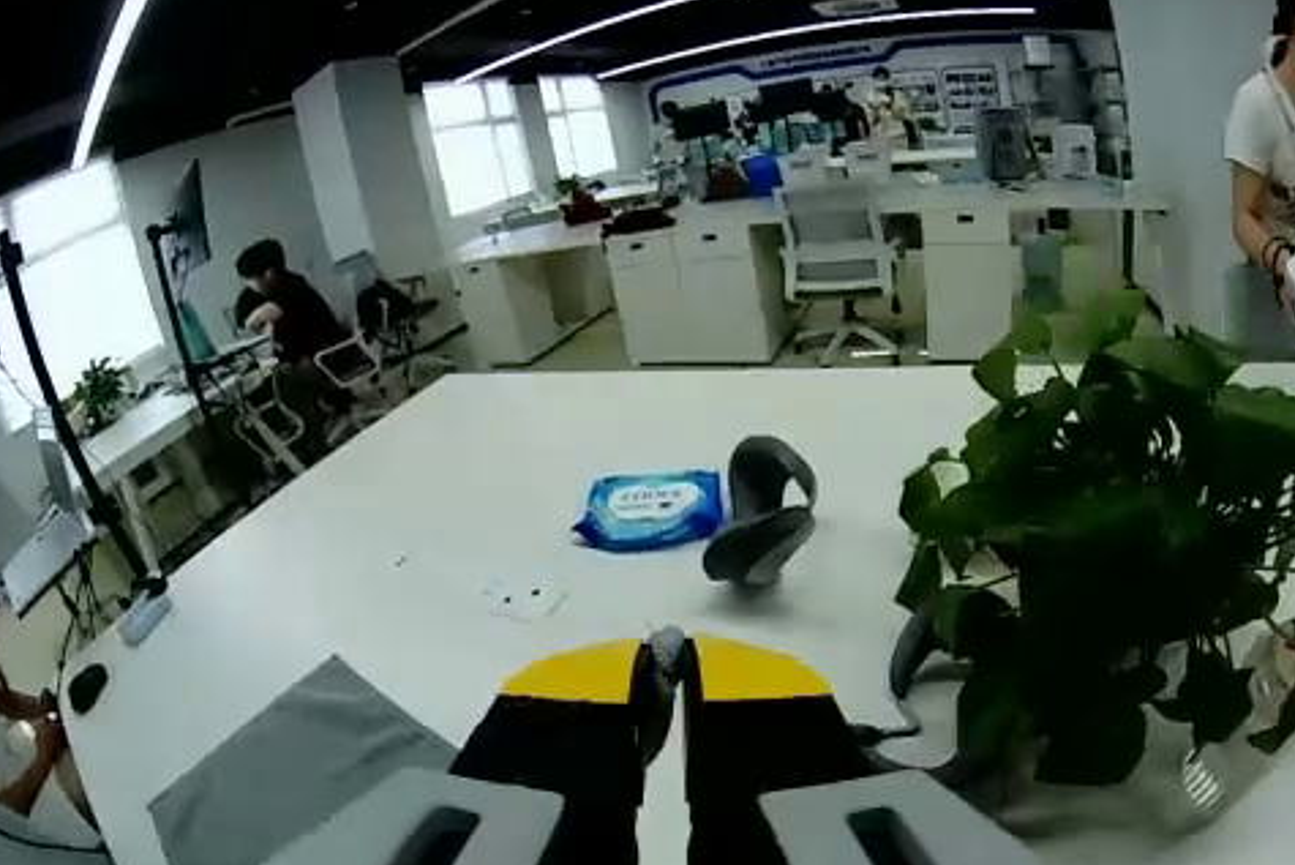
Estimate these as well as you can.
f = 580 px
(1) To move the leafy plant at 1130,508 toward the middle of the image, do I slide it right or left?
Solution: left
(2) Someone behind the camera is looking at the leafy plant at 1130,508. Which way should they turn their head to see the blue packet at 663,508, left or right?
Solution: left
